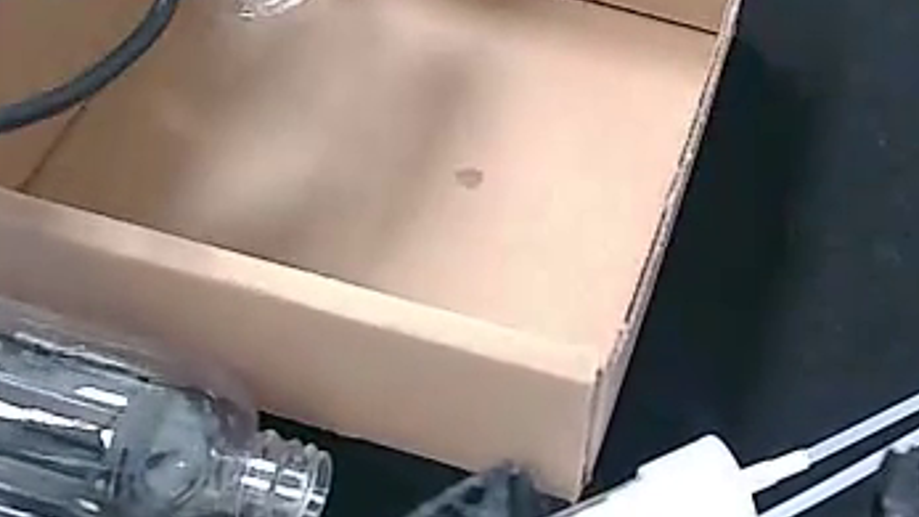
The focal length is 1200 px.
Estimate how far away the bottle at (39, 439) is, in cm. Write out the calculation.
True span ≈ 3.6 cm
Edges: (20, 509), (71, 328)
Apparent span = √((71 - 20)² + (509 - 328)²) = 188 px
Distance from the camera = focal length × true span / apparent span = 1200 × 3.6 / 188 = 23.0 cm
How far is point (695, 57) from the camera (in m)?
0.315
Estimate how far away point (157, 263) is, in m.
0.214
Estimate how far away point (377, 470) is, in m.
0.249
